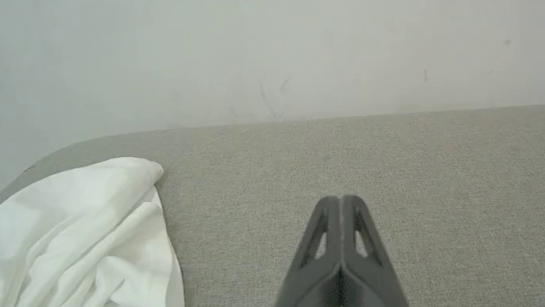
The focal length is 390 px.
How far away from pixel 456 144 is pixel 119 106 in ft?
1.774

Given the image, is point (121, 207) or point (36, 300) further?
point (121, 207)

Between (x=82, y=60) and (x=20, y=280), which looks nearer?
(x=20, y=280)

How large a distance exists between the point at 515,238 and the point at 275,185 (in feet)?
0.682

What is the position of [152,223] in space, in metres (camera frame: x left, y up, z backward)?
(0.093, -0.056, -0.331)

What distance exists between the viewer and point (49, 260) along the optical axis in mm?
296

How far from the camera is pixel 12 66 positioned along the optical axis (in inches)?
26.54

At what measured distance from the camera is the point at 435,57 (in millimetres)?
566

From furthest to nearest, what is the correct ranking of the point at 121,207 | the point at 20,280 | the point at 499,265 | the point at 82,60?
the point at 82,60 → the point at 121,207 → the point at 20,280 → the point at 499,265

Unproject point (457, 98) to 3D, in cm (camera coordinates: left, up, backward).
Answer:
(-30.1, 9.1, -59.8)

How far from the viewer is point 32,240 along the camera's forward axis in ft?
1.042

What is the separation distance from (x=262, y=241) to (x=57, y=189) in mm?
195

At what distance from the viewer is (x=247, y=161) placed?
41.6 cm

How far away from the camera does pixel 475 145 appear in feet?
1.197

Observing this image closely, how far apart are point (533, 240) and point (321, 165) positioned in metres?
0.197

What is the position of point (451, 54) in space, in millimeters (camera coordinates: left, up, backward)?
(-274, 153, -561)

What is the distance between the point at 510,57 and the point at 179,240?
538mm

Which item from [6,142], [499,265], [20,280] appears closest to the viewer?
[499,265]

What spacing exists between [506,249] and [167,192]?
30.1 cm

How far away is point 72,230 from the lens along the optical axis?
31.9 cm

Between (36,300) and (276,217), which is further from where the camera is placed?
(276,217)

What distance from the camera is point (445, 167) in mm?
341

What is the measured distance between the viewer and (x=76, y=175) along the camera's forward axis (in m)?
0.392
